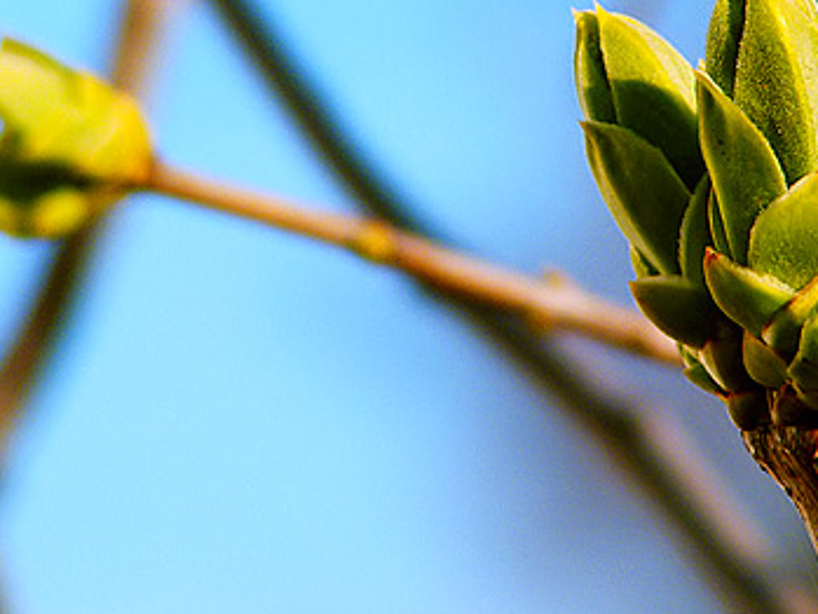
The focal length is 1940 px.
Between the thin twig at (x=430, y=265) and the green leaf at (x=774, y=59), the one closer to the camera is the green leaf.
The green sprout at (x=741, y=193) lies at roughly 0.10m from the camera.
